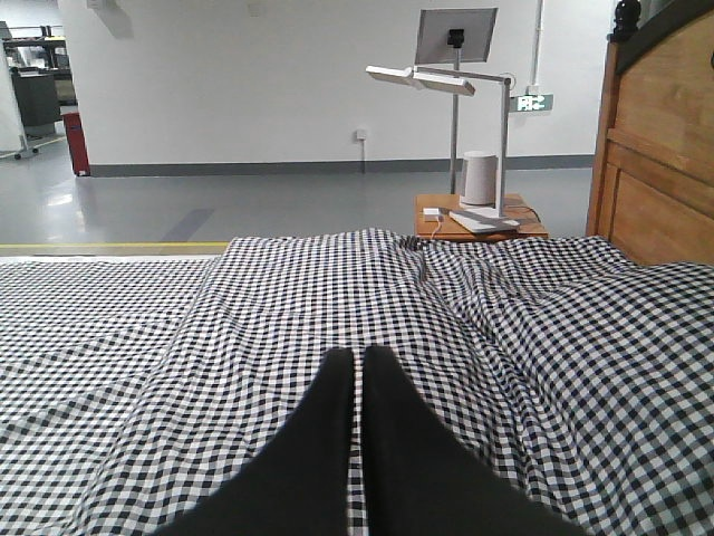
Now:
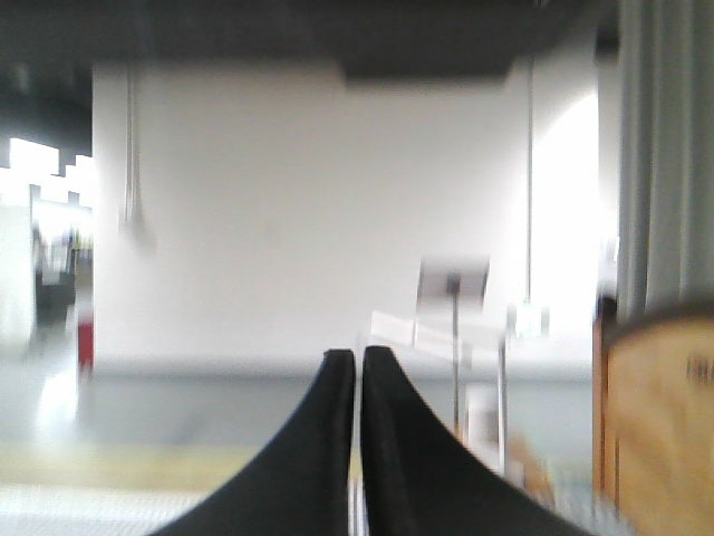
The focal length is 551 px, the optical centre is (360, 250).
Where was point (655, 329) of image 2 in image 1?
[682, 26]
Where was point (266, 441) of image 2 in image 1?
[268, 224]
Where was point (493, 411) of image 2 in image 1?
[492, 161]
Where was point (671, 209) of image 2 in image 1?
out of view
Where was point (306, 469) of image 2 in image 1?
on the gripper
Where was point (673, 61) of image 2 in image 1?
out of view
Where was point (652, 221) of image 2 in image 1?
out of view
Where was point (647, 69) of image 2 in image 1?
out of view
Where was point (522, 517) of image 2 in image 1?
on the gripper
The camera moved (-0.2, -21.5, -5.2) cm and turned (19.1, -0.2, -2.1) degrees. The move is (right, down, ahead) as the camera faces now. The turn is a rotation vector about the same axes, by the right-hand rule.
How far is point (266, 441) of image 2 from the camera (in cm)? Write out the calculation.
Same point in image 1: (268, 224)
Lens distortion: small
Without the rotation = (268, 224) rotated by (-19.1, 0.2, 2.1) degrees = (264, 409)
Disparity in y = 409 - 441 = -32 px
Pixels from centre = 409 - 250 = 159 px
Depth = (focal length * move down - pixels from centre * move ahead) / disparity = (551 * (-21.5) - 159 * (-5.2)) / (-32) = (-11846.5 - (-826.8)) / (-32) = -11019.7 / (-32) = 344.4 cm
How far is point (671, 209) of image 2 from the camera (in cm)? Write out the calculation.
Same point in image 1: out of view, so can't triangulate
Estimated depth ~ 138.8 cm
